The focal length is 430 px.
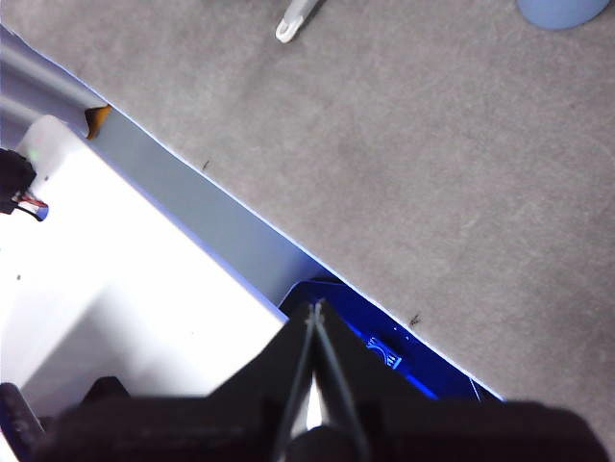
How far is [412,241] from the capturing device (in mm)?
292

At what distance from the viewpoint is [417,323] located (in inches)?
10.97

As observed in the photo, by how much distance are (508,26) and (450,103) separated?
65 mm

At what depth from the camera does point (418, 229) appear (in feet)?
0.958

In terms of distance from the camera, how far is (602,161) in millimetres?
258

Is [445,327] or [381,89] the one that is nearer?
[445,327]

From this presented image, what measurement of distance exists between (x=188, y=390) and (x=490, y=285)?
244 millimetres

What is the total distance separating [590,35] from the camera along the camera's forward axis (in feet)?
0.907

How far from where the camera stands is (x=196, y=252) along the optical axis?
369 mm

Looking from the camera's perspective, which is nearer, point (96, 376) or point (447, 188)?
point (447, 188)

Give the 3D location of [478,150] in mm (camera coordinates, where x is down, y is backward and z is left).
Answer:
(-52, -288, -108)

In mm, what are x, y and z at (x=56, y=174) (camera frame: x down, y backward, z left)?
(-59, -465, 277)

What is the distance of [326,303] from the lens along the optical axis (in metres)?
0.118

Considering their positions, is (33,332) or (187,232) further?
(33,332)

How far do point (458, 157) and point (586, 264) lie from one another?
0.327 ft

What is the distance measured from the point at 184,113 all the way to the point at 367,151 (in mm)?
184

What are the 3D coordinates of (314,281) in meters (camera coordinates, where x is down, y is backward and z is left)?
(0.133, -1.105, 0.001)

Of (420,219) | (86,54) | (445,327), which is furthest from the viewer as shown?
(86,54)

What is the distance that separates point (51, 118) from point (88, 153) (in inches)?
3.45

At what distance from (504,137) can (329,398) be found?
0.244 m

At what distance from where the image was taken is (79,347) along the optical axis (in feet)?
1.334

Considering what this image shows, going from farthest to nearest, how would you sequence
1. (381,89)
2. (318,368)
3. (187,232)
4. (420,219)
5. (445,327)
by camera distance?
(187,232) → (381,89) → (420,219) → (445,327) → (318,368)

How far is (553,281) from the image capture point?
0.254 metres
